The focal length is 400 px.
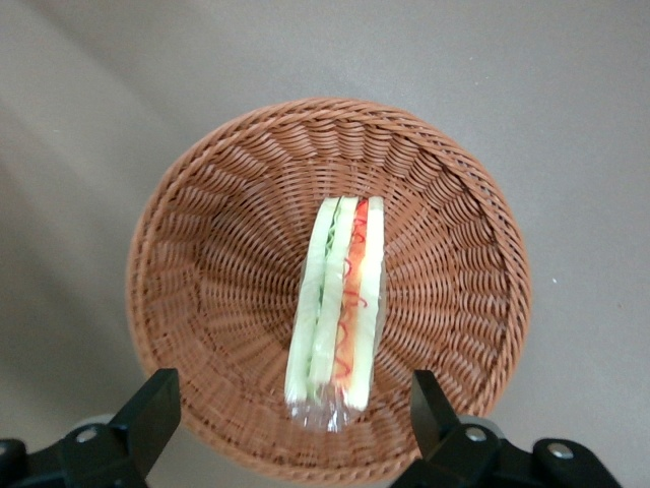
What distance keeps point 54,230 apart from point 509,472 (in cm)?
37.6

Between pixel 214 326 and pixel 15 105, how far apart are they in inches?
9.51

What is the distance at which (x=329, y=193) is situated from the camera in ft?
1.013

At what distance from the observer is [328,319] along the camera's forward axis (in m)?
0.235

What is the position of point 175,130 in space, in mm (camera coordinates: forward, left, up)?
(319, 124, 96)

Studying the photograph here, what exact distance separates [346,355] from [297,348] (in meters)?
0.029

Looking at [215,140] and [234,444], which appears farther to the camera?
[234,444]

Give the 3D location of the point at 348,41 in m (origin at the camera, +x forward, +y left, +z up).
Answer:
(0.303, -0.016, 0.161)

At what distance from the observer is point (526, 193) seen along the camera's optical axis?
0.320 metres

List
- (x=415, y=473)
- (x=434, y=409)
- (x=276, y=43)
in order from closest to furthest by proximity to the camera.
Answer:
(x=415, y=473), (x=434, y=409), (x=276, y=43)

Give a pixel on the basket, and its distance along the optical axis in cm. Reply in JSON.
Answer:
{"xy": [202, 264], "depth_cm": 32.8}

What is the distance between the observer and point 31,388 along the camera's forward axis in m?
0.365

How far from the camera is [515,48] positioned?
301 mm

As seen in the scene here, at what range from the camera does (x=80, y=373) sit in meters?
0.361

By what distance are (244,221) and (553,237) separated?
10.05 inches

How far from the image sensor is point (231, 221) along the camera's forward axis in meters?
0.321

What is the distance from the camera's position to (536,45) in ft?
0.984

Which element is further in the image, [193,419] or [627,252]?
[627,252]
